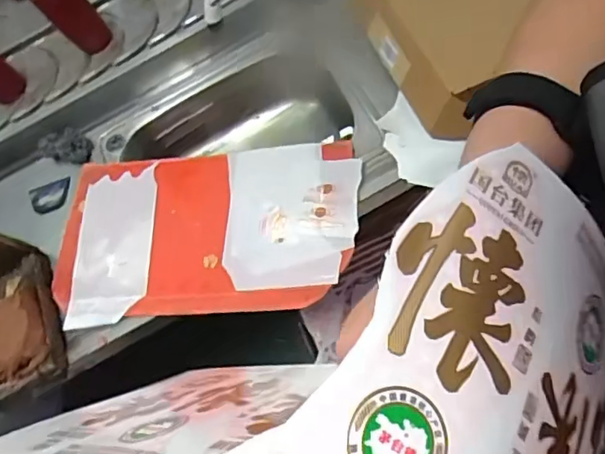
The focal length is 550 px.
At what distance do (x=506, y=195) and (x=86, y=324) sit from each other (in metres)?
0.784

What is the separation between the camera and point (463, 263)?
0.673 feet

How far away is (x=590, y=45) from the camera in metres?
0.331

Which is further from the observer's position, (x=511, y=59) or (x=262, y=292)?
(x=262, y=292)

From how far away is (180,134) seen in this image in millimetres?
1059

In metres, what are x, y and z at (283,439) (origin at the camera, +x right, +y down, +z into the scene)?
(-0.006, 0.069, 0.188)

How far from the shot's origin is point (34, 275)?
0.875 m

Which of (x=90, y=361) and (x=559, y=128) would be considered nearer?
(x=559, y=128)

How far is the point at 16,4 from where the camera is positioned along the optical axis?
47.13 inches

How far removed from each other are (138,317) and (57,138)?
38.3 centimetres

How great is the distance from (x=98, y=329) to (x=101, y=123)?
0.425m

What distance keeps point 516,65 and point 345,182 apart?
1.666ft

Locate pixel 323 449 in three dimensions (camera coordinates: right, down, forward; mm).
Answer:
(7, 72, 187)

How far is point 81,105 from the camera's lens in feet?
3.499

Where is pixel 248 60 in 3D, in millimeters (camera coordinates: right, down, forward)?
(-111, -349, 1128)

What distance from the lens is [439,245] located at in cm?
20.4

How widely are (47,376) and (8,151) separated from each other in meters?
0.467

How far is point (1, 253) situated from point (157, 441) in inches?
28.53

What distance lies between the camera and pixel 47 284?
88.4 cm

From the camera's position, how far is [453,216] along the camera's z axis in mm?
208

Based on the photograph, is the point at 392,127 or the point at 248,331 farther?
the point at 248,331

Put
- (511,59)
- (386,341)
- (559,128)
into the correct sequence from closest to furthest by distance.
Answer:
(386,341)
(559,128)
(511,59)

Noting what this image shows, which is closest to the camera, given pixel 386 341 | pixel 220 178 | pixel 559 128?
pixel 386 341
